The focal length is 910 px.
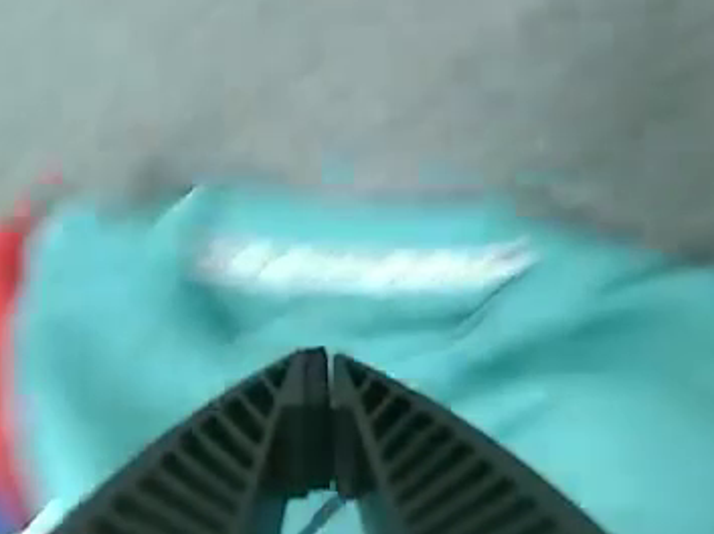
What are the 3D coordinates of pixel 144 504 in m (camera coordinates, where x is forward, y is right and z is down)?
(0.099, -0.022, 0.025)

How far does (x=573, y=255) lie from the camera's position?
28.8 cm

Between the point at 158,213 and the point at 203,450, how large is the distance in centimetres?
23.1

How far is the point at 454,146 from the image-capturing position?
30.8 centimetres

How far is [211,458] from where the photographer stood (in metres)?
0.108

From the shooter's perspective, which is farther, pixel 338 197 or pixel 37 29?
pixel 37 29

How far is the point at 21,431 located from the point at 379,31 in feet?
0.576

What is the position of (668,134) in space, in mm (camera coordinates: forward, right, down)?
(291, 101, -43)

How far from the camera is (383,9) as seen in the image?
1.055ft

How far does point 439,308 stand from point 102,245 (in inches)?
4.23

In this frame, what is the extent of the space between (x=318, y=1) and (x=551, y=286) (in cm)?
13.5

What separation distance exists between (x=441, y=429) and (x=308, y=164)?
0.218m

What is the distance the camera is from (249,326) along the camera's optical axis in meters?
0.295

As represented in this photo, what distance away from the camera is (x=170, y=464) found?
107 mm

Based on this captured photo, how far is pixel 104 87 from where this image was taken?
0.345 m

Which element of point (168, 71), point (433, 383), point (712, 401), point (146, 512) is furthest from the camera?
point (168, 71)

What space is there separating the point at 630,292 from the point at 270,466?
0.628 ft

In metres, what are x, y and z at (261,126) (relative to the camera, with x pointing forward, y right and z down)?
(0.327, -0.034, -0.051)

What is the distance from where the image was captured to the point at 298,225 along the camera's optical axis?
1.028 ft

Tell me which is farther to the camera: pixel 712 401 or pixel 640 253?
pixel 640 253

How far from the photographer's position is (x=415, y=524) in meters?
0.097

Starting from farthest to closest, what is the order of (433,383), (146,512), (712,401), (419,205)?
(419,205)
(433,383)
(712,401)
(146,512)

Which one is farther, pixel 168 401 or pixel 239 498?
pixel 168 401
